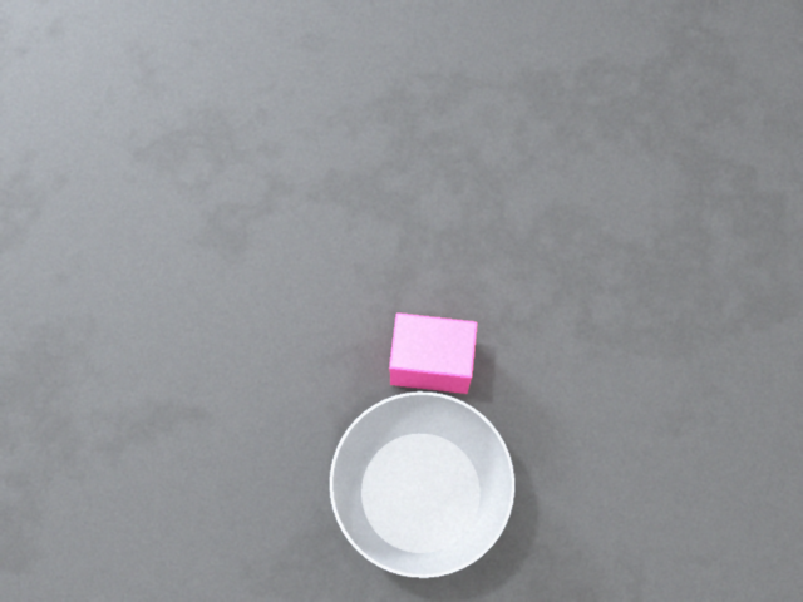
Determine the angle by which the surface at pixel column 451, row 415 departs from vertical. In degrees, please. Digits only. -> 22
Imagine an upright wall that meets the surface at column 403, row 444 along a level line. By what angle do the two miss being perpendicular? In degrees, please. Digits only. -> 1
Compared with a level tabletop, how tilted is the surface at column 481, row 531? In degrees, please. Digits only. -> 61
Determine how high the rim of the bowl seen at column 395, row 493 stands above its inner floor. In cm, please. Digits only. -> 4
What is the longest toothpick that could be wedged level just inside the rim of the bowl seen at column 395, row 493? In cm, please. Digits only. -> 10
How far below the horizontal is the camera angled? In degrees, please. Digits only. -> 70
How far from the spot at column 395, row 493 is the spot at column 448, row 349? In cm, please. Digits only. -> 9
